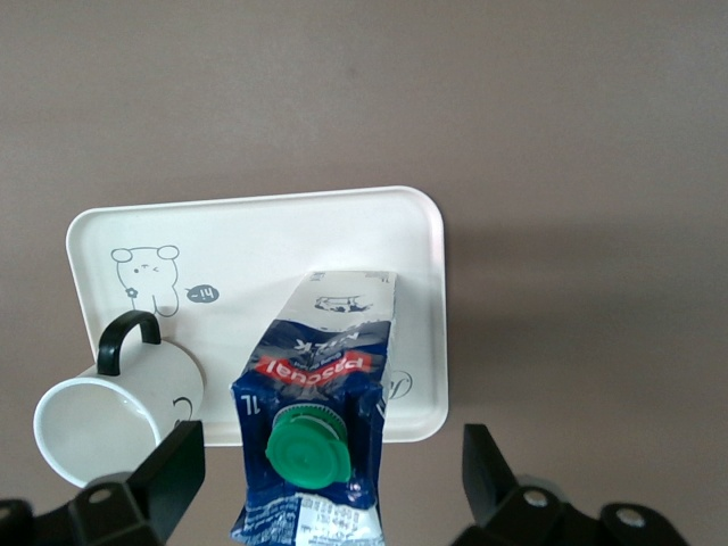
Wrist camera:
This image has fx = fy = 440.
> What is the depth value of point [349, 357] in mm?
203
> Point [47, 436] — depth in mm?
323
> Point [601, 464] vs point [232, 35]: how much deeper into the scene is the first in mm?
68
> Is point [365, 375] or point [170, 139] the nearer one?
point [365, 375]
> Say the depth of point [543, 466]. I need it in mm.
396
